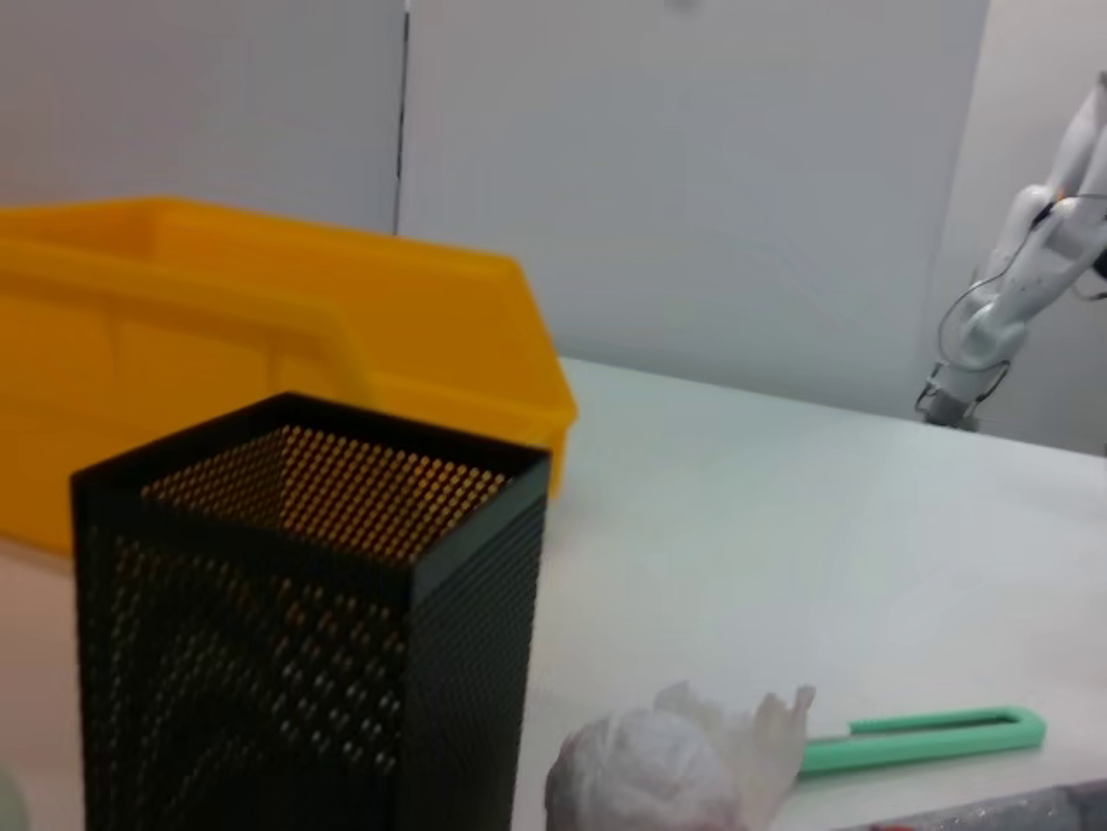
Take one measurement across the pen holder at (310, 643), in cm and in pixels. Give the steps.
Physical size ≈ 9.7 cm
Opposite edges: (76, 612), (533, 612)
Size in pixels = 533 - 76 = 457 px
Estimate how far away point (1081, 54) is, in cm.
220.1
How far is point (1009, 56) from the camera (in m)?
2.234
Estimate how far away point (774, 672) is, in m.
0.372
